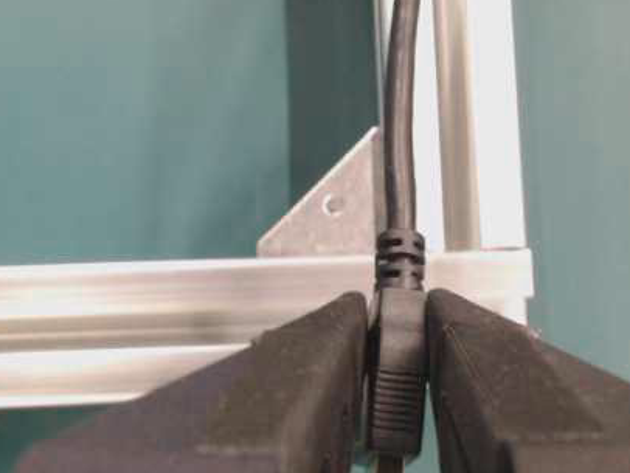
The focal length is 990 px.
I want to know how far the point at (537, 95) is from the camera. Give it in millimetres.
248 millimetres
I want to know how far the point at (407, 265) is from the camera. Give it in millimetres.
160 millimetres
I want to know how far the point at (253, 225) is from the camera. Give it in millimetres.
239 millimetres
I want to know how far the point at (591, 41) is from the camera. Give it in millimetres.
251 millimetres
I want to know how far the point at (554, 92) is from the camera. Give it in millimetres.
248 millimetres
I want to know how far the point at (34, 424) is from the camera. Give it in millimetres.
230 millimetres
Let me know the depth of the point at (331, 205). Give it in millimetres.
220 millimetres
